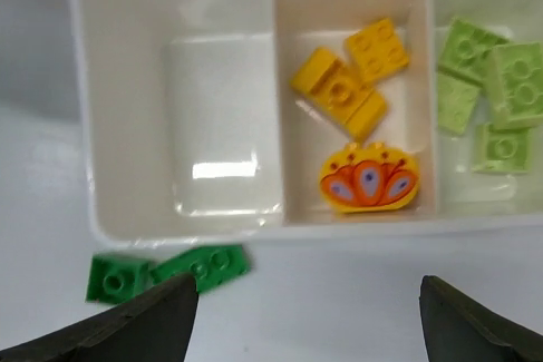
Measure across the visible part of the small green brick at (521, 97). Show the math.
True size ~ 5.2 cm
Endpoints: (510, 45), (528, 128)
Size in pixels = sqrt((528 - 510)**2 + (128 - 45)**2) = 85 px
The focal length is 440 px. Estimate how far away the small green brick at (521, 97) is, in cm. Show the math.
Depth = focal length * true size / size in pixels = 440 * 5.2 / 85 = 26.9 cm
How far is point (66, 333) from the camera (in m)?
0.091
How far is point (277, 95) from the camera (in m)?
0.243
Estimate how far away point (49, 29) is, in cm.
29.2
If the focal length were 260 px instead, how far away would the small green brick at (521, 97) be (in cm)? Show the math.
Depth = focal length * true size / size in pixels = 260 * 5.2 / 85 = 15.9 cm
